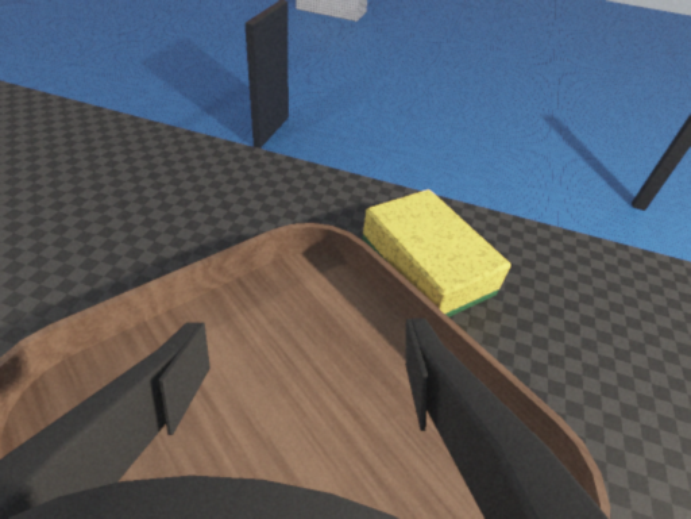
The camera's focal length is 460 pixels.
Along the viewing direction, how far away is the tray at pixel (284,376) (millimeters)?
The distance between the lens and the tray at pixel (284,376) is 252 millimeters.

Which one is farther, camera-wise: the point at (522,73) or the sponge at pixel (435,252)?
Of the two, the point at (522,73) and the sponge at pixel (435,252), the farther is the point at (522,73).

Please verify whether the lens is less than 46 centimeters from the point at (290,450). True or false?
True.

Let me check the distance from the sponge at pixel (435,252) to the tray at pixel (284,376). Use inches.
distance from the sponge at pixel (435,252) to the tray at pixel (284,376) is roughly 4.8 inches

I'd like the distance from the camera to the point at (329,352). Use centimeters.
Measured from the camera, the point at (329,352) is 26.5 centimeters away.

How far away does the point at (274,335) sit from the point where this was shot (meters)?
The point at (274,335) appears at a camera distance of 0.270 meters.

